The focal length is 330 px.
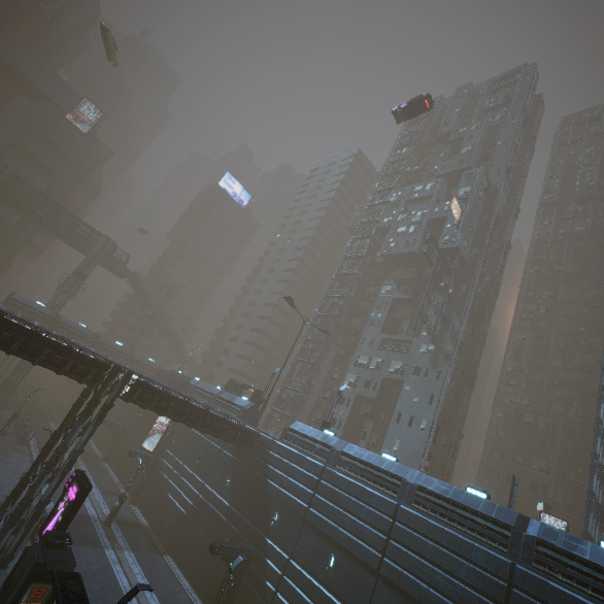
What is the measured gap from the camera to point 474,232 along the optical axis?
45.2m

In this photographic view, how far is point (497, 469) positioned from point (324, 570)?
41755 mm

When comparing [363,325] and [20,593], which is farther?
[363,325]

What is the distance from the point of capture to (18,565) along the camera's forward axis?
16.8 metres

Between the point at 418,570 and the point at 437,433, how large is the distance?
21.4 metres

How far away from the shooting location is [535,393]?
5393cm

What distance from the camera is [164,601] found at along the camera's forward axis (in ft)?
71.2

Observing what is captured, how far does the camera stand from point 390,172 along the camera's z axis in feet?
208

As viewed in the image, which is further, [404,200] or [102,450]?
[404,200]

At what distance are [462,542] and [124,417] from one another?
46769 millimetres

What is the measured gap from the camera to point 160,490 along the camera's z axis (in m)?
33.5

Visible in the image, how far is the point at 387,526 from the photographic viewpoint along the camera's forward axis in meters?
18.6

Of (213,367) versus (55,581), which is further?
(213,367)

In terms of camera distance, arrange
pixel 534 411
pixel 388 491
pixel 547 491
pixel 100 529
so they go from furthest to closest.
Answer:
1. pixel 534 411
2. pixel 547 491
3. pixel 100 529
4. pixel 388 491

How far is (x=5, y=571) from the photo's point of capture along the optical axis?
18.2 m

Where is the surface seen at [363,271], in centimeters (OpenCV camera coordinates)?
(1002, -489, 5333)

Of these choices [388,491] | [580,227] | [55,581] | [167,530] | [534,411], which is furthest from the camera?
[580,227]

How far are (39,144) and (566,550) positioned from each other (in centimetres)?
9117

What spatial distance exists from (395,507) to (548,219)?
239ft

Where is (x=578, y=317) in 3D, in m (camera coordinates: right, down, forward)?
(45.83, 2.66, 53.14)

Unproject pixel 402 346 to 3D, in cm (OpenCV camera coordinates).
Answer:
(1340, 597, 4322)

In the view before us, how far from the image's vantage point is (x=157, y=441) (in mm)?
39064

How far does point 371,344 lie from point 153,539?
106ft
